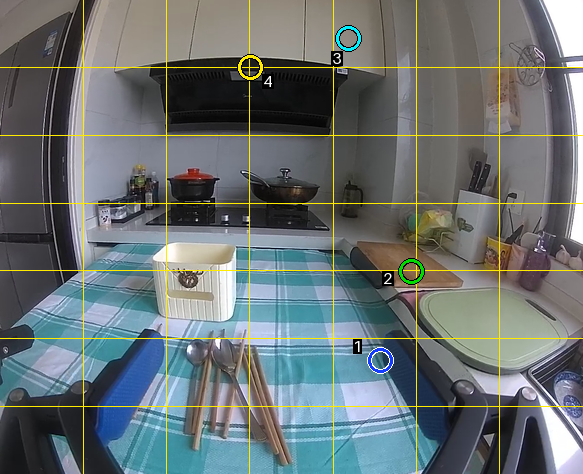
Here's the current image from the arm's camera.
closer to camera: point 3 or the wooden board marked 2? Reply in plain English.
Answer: For point 3 versus the wooden board marked 2, closer to the camera is the wooden board marked 2.
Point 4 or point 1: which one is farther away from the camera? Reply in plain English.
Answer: Between point 4 and point 1, the more distant from the lens is point 4.
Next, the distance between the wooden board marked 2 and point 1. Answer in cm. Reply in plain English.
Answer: From the wooden board marked 2 to point 1 it is 28.9 cm.
